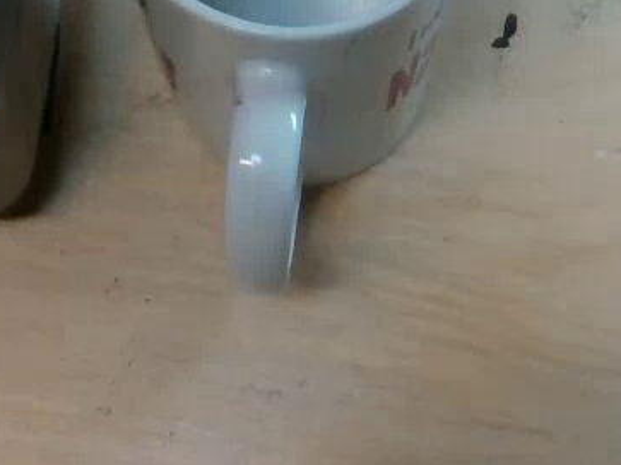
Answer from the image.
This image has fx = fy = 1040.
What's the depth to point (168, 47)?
262mm from the camera.

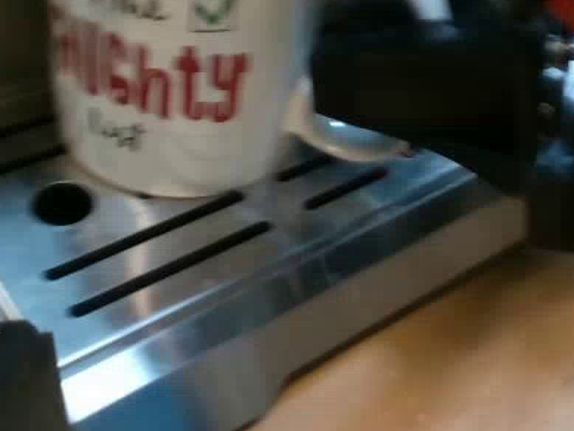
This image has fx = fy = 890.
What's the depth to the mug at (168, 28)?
239mm from the camera.

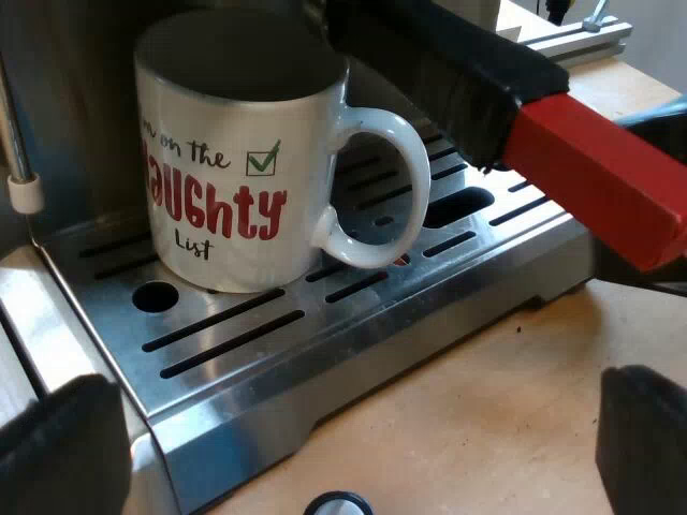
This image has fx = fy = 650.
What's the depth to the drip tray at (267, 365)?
262mm from the camera.

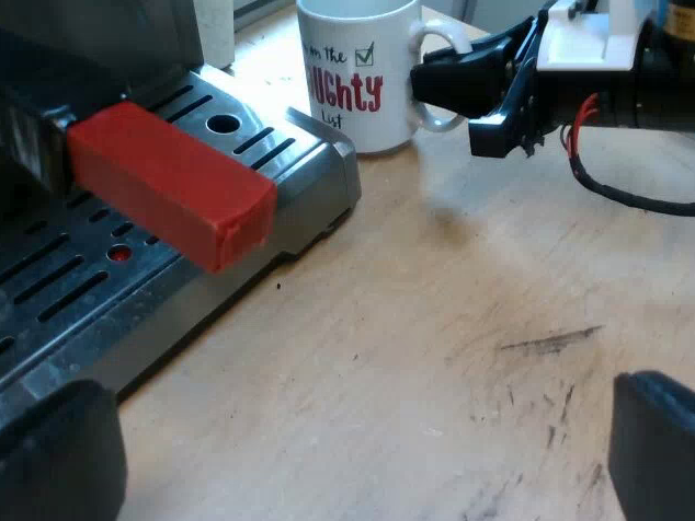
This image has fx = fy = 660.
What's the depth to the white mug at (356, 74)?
426mm from the camera.

